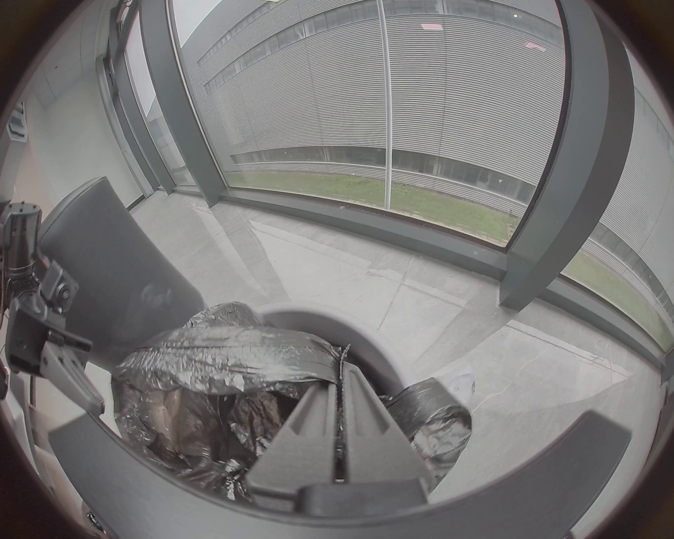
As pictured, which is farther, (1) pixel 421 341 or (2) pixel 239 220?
(2) pixel 239 220

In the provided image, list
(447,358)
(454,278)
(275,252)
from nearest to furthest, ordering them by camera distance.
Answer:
1. (447,358)
2. (454,278)
3. (275,252)

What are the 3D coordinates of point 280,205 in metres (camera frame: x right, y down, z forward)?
(-0.225, -0.259, 0.690)

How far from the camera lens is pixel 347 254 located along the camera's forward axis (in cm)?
52.1

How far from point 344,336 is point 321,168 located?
0.556 m

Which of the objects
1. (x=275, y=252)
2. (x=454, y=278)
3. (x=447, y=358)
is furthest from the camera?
(x=275, y=252)

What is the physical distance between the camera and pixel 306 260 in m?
0.530

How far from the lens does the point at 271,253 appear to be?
22.49 inches

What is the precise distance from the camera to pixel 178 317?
0.301 metres

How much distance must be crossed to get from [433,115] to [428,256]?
347 mm

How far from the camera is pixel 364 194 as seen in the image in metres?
0.540

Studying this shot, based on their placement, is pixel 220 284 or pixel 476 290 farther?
pixel 220 284

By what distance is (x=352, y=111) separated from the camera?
0.362 metres

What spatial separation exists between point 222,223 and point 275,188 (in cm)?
31.2

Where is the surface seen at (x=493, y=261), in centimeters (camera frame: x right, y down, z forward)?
(39.6, -2.2, 37.2)

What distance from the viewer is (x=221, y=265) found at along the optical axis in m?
0.576

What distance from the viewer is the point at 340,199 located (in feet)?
1.983

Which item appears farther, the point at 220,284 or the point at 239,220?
the point at 239,220

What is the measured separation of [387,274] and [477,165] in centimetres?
33.6

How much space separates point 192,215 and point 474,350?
1.447 metres

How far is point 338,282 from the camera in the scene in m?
0.465

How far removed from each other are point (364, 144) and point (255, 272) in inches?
18.78

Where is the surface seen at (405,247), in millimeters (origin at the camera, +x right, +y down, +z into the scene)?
(198, -65, 502)
